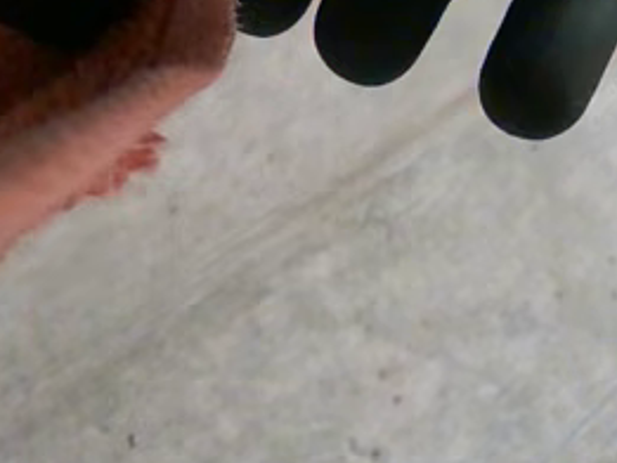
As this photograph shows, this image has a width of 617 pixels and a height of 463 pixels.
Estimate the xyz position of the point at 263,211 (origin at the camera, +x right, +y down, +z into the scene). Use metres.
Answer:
(-0.038, -0.018, 0.786)

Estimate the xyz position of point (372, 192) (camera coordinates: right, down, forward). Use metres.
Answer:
(0.053, -0.034, 0.792)

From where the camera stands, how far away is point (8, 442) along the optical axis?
724 millimetres

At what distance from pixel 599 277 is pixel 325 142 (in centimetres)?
24.8

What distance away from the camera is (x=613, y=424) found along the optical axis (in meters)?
0.736

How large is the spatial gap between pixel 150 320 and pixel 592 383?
0.346m

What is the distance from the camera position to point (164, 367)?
0.744m

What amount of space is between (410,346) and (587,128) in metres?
0.248

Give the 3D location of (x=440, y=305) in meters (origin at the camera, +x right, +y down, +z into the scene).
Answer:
(0.104, 0.057, 0.763)

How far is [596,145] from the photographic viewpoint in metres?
0.809

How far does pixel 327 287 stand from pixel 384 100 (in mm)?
175

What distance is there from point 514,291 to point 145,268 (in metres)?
0.298

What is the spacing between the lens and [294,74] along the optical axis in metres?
0.827

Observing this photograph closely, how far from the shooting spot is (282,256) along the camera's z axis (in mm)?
774

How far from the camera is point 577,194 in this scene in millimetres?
794

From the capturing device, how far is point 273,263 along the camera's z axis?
772mm

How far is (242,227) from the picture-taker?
0.781 metres
